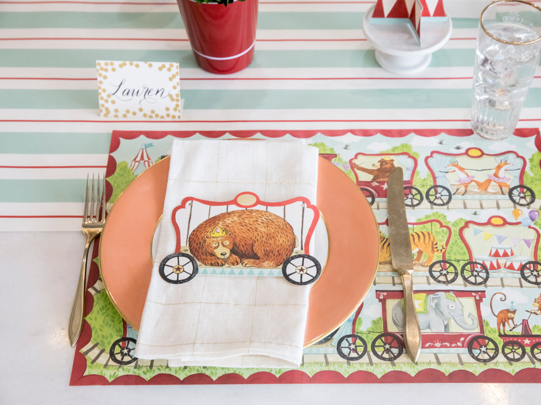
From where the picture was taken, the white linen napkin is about 68.7 centimeters away.
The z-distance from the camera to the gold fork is 77.1 centimeters.
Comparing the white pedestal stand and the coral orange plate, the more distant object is the white pedestal stand.
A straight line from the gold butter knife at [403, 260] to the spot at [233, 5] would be 32.5 centimeters long.
